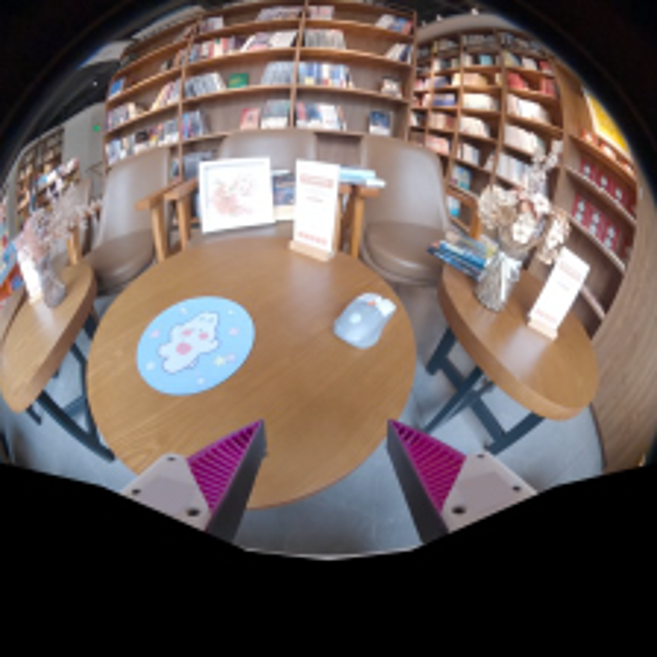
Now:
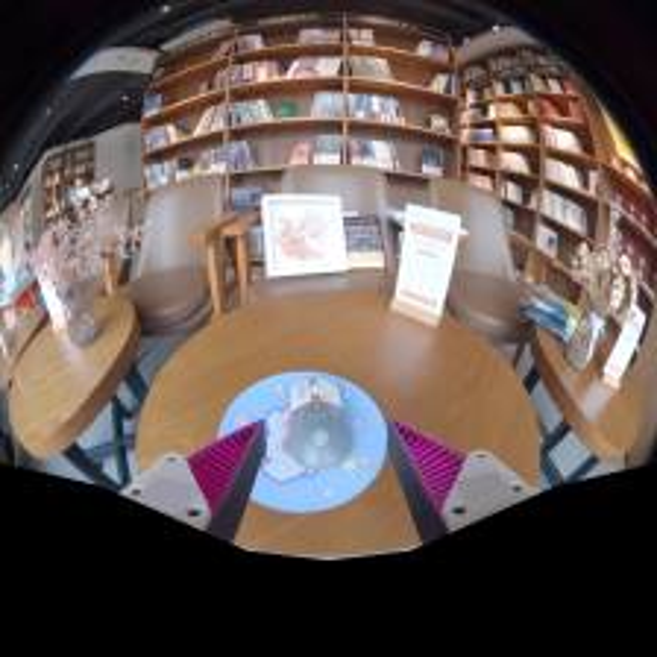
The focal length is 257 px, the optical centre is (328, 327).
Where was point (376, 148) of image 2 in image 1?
[323, 111]
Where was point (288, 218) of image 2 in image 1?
[222, 180]
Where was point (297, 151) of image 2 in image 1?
[247, 116]
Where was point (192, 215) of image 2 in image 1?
[143, 185]
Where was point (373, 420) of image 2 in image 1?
[245, 330]
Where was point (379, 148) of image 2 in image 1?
[326, 110]
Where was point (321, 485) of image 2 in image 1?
[197, 374]
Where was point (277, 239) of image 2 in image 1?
[211, 199]
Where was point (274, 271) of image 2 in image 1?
[208, 227]
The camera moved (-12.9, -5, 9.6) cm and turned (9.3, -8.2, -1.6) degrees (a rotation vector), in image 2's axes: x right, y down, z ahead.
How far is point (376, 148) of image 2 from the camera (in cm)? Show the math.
Same point in image 1: (323, 111)
Lens distortion: too large to triangulate
Depth: about 145.8 cm
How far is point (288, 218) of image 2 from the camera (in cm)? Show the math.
Same point in image 1: (222, 180)
Lens distortion: too large to triangulate
Depth: about 82.2 cm
